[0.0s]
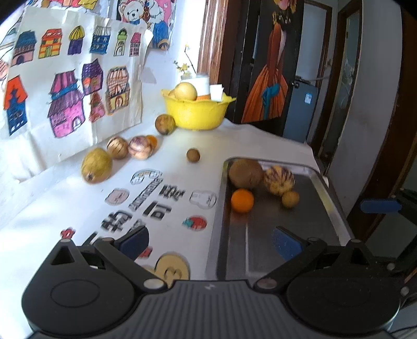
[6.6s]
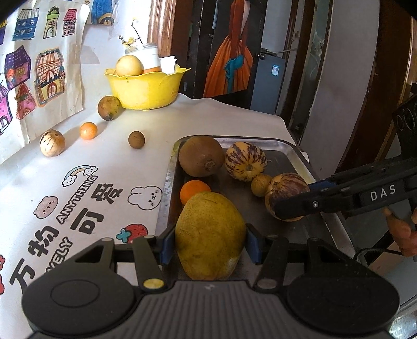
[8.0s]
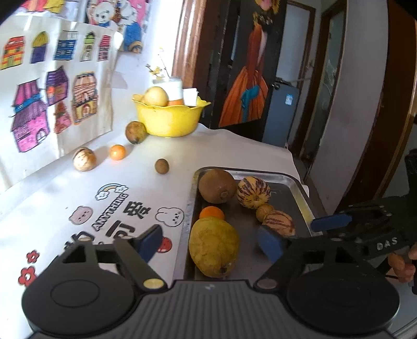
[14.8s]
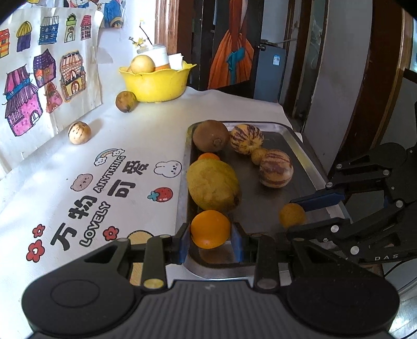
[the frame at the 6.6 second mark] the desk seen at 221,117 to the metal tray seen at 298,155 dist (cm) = 21.8
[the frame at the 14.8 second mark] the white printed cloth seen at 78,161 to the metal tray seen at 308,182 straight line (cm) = 36.5
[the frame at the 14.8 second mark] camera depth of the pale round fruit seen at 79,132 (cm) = 28.8
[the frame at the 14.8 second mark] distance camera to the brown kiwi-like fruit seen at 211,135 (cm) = 27.9
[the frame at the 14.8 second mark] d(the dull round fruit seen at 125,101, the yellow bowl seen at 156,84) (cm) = 8.6
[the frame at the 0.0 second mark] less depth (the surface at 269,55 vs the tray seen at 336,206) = tray seen at 336,206
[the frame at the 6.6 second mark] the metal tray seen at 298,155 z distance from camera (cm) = 28.6
